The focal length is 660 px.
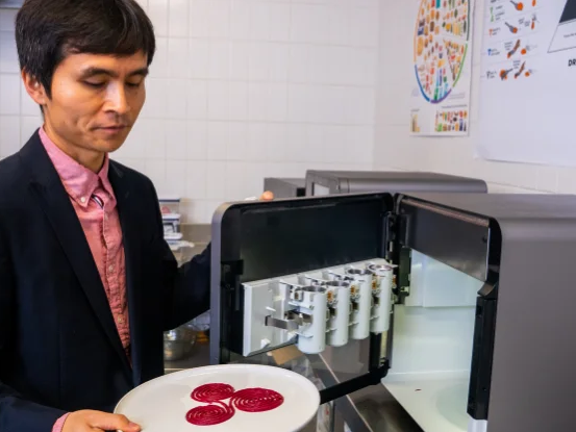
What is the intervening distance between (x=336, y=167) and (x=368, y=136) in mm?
191

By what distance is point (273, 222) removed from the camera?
0.97 m

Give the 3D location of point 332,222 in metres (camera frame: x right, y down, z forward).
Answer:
(0.07, 0.01, 1.06)

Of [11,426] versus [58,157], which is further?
[58,157]

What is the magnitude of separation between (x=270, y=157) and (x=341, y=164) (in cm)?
31

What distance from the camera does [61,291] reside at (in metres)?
0.95

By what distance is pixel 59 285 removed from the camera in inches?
37.5

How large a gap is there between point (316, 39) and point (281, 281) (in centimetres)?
200

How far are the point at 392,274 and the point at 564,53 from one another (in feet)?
2.18

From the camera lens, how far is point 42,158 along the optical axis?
100cm

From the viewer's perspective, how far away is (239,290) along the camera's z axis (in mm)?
919

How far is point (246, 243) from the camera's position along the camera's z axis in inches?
36.4

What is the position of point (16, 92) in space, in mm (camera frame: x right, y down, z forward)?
(-1087, -497, 2706)

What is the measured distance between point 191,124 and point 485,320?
2128mm

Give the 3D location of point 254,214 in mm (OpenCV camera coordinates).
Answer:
(-47, -1, 934)

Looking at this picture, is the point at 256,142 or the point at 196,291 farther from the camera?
the point at 256,142

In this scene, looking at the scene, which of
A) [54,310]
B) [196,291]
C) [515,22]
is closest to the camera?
[54,310]

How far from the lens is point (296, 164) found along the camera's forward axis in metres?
2.83

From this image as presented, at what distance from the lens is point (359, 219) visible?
110 centimetres

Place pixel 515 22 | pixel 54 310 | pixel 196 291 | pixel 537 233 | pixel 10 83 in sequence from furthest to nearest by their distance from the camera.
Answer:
pixel 10 83
pixel 515 22
pixel 196 291
pixel 54 310
pixel 537 233

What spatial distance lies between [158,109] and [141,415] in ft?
6.90

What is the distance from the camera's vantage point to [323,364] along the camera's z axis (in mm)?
1109

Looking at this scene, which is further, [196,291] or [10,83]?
[10,83]
